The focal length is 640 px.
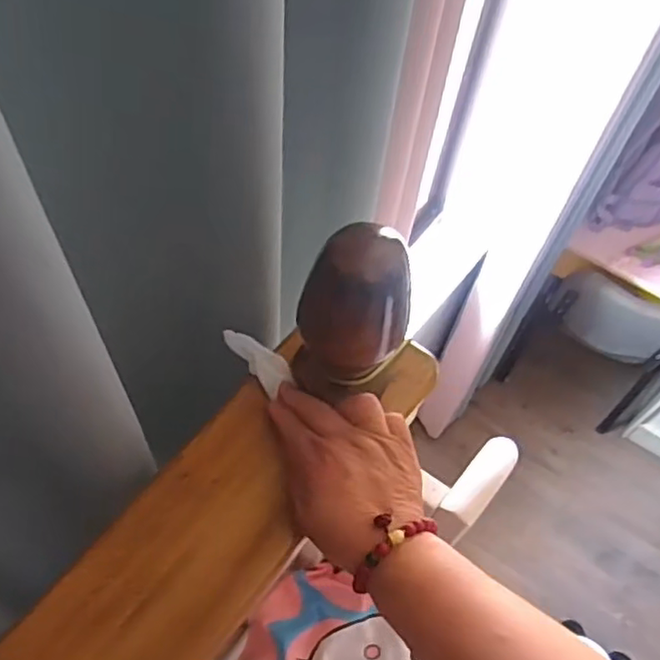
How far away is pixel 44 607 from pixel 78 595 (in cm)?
2.2

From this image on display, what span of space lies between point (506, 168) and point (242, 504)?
1442 mm

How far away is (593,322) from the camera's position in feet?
7.704

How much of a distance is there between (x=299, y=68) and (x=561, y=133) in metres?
1.257

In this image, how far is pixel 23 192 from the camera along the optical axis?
0.282m

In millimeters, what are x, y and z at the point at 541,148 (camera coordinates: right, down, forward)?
(453, -373, 1643)

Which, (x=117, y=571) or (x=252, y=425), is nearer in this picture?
(x=117, y=571)

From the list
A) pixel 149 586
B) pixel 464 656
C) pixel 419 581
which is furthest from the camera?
pixel 149 586

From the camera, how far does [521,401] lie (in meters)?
2.770

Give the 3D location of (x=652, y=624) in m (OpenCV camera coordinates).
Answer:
(1.231, 1.152, 2.455)

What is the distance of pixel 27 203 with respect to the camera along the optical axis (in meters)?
0.287

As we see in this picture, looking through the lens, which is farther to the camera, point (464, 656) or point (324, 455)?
point (324, 455)

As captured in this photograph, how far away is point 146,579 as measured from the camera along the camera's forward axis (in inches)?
15.22

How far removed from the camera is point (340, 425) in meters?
0.430

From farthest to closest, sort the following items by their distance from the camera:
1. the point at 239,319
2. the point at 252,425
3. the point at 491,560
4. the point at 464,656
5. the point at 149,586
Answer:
the point at 491,560, the point at 239,319, the point at 252,425, the point at 149,586, the point at 464,656

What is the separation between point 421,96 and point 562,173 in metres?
1.214

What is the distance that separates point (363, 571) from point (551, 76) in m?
1.386

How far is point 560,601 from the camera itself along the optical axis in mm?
2331

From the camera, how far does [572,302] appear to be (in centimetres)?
234.7

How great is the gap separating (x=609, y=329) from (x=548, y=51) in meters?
1.099

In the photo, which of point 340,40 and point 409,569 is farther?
point 340,40

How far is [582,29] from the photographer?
1.448 metres

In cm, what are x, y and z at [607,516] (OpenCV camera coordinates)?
(109.5, 77.8, 263.3)
